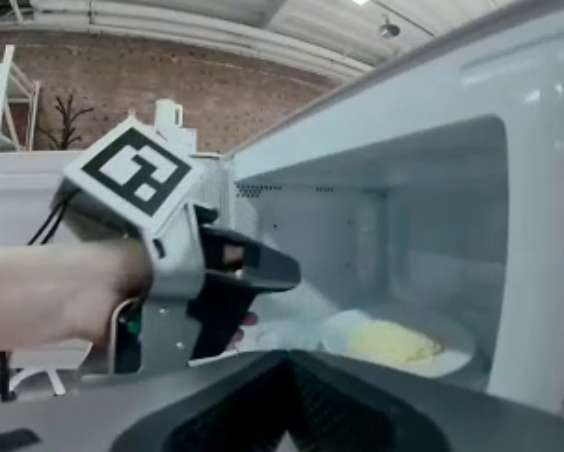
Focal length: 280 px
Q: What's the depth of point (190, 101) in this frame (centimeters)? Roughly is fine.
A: 203 cm
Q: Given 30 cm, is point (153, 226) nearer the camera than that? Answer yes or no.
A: yes
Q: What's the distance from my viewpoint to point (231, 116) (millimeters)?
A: 2187 mm
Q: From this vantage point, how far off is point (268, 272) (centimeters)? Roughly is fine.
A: 22 cm
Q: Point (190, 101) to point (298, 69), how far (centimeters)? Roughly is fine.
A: 107 cm
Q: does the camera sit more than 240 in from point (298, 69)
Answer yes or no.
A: no
